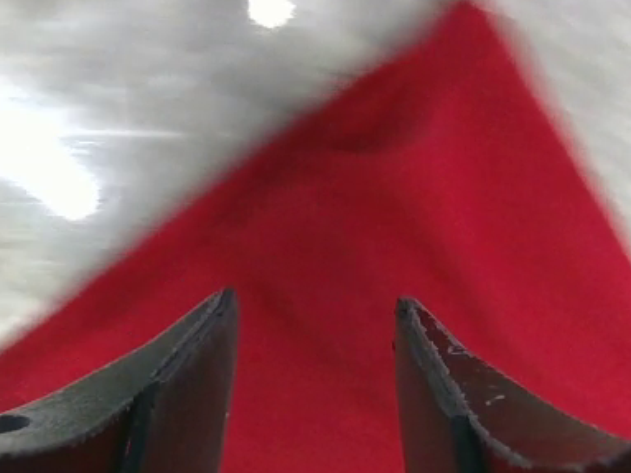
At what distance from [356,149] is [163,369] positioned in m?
0.124

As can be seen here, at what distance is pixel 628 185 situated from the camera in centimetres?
22.9

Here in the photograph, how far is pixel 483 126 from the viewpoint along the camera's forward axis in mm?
211

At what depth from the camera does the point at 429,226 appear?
0.220 meters

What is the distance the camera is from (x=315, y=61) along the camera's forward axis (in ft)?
0.644

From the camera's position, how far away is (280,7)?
0.620 ft

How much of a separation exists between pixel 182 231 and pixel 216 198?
1.6cm

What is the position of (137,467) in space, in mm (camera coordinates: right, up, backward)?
(-22, -29, -81)

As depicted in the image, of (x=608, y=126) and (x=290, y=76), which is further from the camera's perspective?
(x=608, y=126)

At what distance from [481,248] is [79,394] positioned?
0.542 feet

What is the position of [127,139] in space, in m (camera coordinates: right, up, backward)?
(-0.056, 0.029, -0.195)

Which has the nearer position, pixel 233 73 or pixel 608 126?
pixel 233 73

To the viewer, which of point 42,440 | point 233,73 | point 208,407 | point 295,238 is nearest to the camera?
point 42,440

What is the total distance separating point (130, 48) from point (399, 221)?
100 millimetres

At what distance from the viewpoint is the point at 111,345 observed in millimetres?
215

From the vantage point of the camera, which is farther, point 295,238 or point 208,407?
point 295,238

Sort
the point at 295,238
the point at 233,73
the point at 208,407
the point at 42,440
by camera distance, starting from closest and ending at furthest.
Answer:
the point at 42,440 < the point at 208,407 < the point at 233,73 < the point at 295,238

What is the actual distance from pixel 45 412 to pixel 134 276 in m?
0.131

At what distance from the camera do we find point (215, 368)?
0.409ft

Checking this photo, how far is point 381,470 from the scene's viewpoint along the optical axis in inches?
9.96

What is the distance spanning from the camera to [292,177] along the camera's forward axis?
207 millimetres

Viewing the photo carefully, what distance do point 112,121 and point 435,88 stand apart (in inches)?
3.93

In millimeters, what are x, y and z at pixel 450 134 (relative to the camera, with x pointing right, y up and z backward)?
(44, 34, -210)
